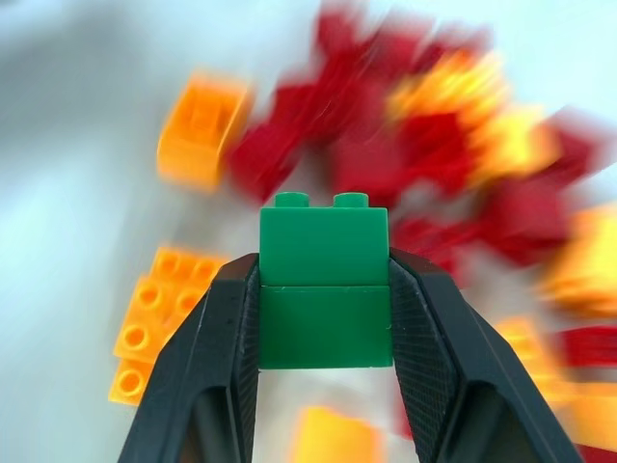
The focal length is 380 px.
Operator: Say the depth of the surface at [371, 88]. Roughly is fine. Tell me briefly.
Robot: 19 cm or so.
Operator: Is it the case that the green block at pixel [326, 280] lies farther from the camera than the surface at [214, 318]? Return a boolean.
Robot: True
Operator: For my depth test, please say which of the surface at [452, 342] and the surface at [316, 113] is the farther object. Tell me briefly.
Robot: The surface at [316, 113] is farther.
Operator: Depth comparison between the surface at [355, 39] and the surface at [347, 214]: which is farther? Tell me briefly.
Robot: the surface at [355, 39]
